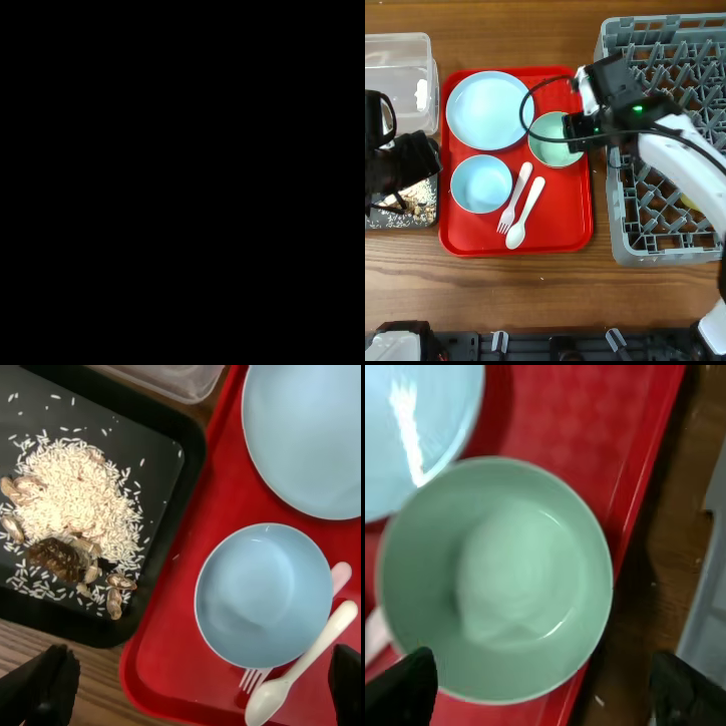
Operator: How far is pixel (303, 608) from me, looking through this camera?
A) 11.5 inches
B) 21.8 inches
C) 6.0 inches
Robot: A)
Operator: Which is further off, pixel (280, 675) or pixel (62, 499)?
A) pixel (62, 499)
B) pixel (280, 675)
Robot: B)
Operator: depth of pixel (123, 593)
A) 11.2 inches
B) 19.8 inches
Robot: A)
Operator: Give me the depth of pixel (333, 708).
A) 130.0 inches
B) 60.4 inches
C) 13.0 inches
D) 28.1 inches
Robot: C)
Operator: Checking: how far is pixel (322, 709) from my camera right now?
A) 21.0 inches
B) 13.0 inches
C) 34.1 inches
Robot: B)
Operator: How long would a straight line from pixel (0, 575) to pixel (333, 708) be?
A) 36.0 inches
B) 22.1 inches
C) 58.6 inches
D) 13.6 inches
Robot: D)
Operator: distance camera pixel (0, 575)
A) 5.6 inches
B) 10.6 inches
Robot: B)
